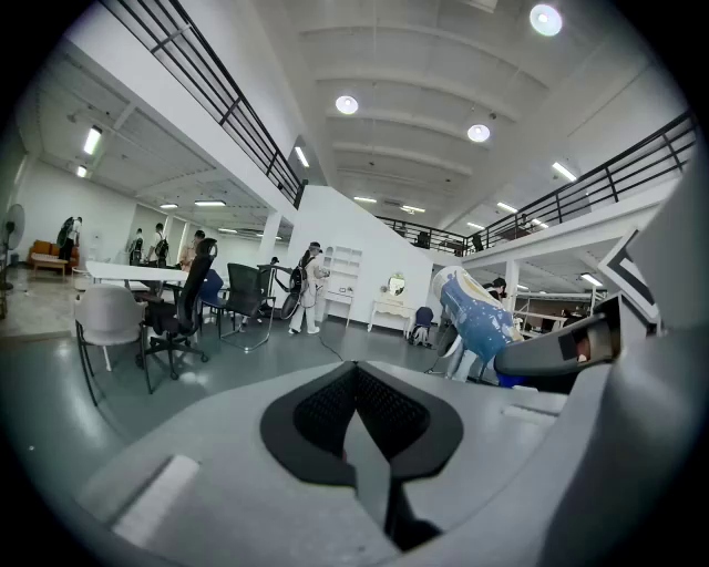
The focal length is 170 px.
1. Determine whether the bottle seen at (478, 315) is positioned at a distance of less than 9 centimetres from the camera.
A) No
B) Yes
A
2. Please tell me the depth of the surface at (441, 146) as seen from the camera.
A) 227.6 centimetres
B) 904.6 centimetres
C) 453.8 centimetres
C
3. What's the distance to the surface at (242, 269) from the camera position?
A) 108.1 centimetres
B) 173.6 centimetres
B
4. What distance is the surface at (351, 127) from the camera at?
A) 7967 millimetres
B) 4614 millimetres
B
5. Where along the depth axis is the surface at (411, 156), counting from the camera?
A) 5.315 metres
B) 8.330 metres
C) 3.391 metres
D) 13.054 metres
A
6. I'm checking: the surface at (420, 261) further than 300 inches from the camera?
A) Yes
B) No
B
